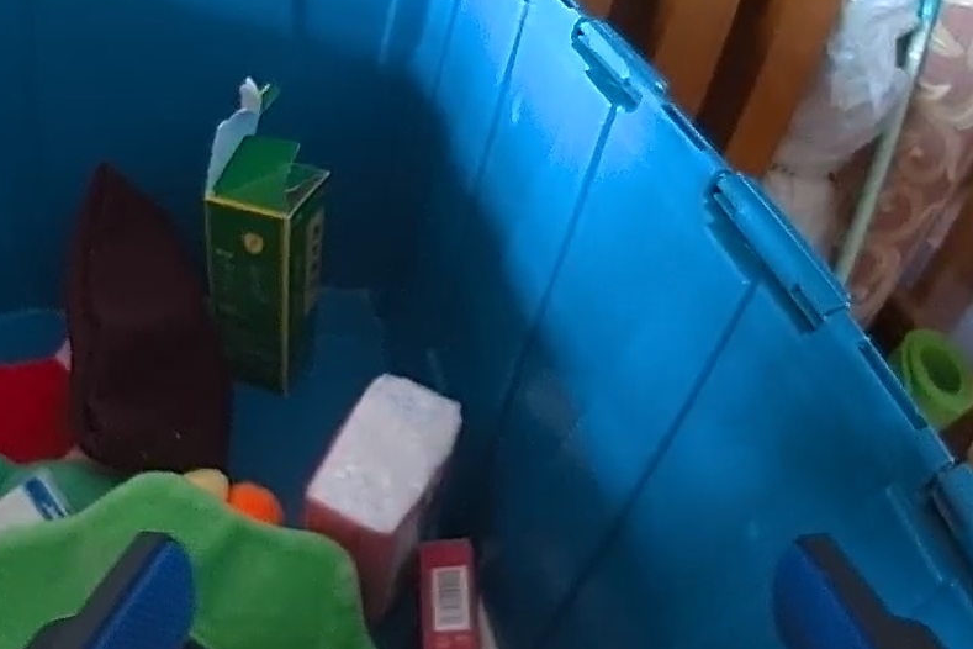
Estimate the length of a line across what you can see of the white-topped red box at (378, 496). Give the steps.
Real span ≈ 5.6 cm
Opposite edges: (316, 468), (426, 519)
Span in pixels = √((426 − 316)² + (519 − 468)²) = 121 px
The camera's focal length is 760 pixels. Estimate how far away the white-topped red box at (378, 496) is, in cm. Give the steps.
Distance = focal length × real span / span in pixels = 760 × 5.6 / 121 = 35.2 cm
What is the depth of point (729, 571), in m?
0.224
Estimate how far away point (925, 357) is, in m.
1.047
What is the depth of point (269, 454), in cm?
47.1
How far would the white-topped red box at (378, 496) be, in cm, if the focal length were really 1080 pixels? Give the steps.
Distance = focal length × real span / span in pixels = 1080 × 5.6 / 121 = 50.0 cm
